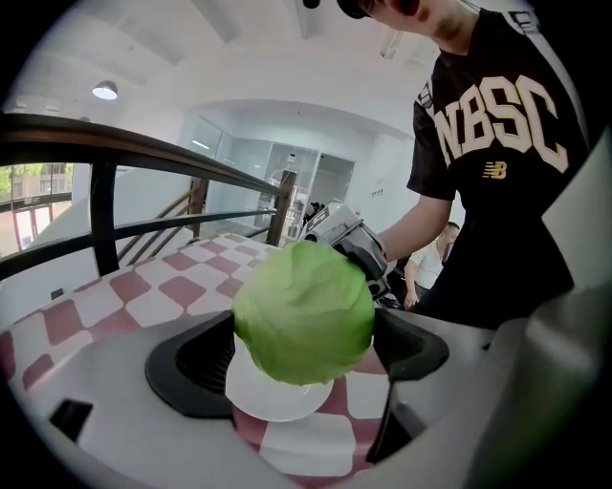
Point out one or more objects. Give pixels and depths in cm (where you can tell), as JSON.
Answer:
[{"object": "dish", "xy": [278, 399]}, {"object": "cabbage", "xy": [304, 310], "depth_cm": 6.4}]

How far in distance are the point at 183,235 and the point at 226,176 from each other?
86.22 inches

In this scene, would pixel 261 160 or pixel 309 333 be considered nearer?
pixel 309 333

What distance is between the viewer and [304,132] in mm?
3066

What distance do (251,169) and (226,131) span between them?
51.10 inches

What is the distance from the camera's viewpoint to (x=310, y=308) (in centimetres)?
6.5

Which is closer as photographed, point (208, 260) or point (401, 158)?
point (208, 260)

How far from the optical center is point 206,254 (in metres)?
0.366

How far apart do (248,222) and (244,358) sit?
4.058 metres

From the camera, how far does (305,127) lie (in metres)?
3.014

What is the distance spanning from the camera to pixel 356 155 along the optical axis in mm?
3180

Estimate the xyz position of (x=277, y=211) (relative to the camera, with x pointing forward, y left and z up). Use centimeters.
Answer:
(158.0, 31.0, 36.1)

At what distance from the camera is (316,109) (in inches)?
56.93

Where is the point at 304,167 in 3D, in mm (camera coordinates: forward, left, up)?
(3578, 25, 2026)

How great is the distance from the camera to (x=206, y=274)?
11.33 inches

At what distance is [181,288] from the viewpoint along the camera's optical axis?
218 millimetres

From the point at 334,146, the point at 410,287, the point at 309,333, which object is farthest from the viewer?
the point at 334,146

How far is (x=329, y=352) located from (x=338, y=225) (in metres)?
0.156
